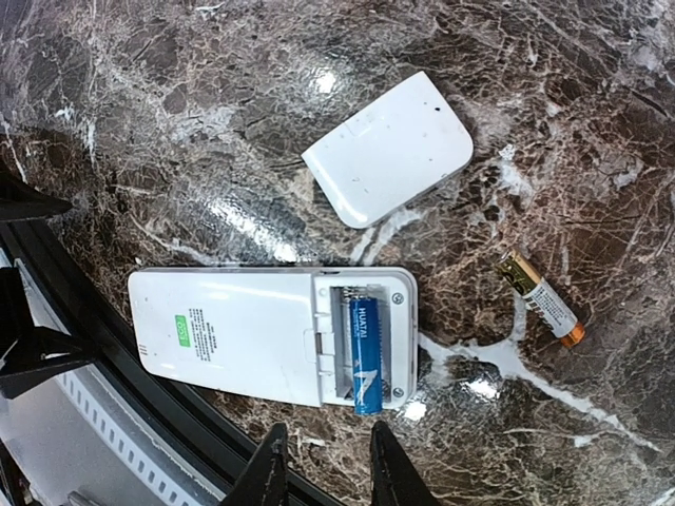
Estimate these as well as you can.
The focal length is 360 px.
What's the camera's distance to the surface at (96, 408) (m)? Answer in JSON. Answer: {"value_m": 0.218}
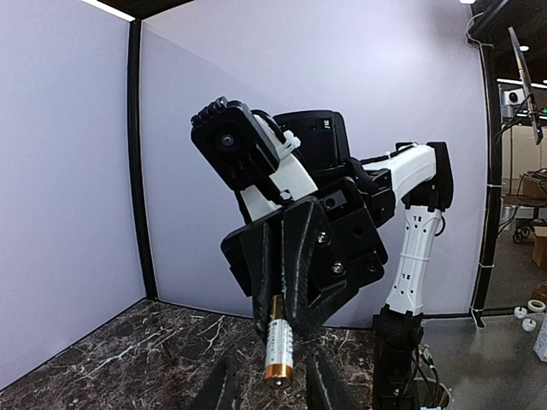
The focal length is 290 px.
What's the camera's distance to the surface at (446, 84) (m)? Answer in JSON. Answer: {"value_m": 0.570}
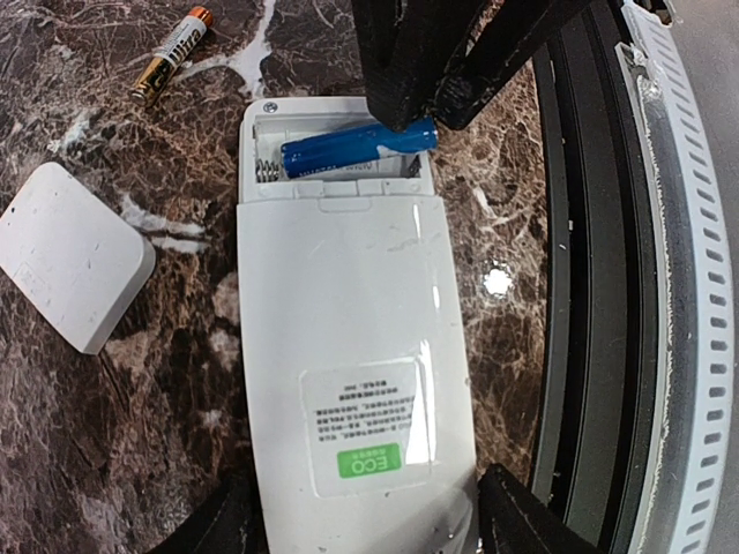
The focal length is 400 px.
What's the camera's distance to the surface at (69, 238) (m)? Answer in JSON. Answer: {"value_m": 0.090}
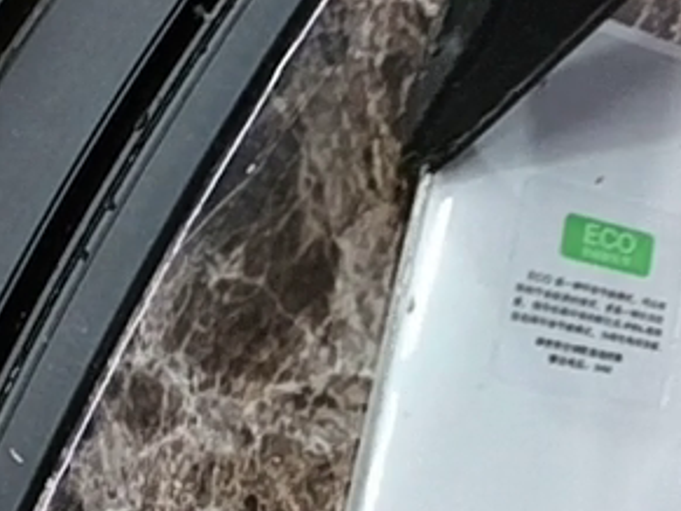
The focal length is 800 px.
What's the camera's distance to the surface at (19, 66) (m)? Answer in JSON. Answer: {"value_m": 0.126}
